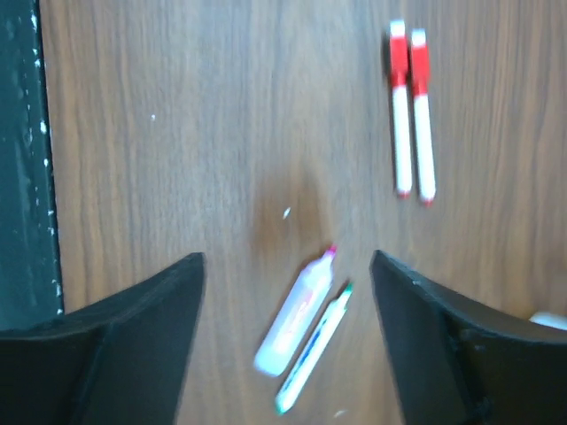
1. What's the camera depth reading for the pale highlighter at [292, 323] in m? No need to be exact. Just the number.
0.24
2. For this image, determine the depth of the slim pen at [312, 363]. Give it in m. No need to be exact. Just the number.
0.26
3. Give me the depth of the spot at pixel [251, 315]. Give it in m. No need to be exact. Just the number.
0.26
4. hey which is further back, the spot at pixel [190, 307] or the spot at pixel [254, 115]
spot at pixel [254, 115]
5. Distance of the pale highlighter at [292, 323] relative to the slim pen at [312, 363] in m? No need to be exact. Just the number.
0.04
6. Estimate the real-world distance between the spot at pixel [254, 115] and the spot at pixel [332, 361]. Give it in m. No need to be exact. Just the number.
0.19
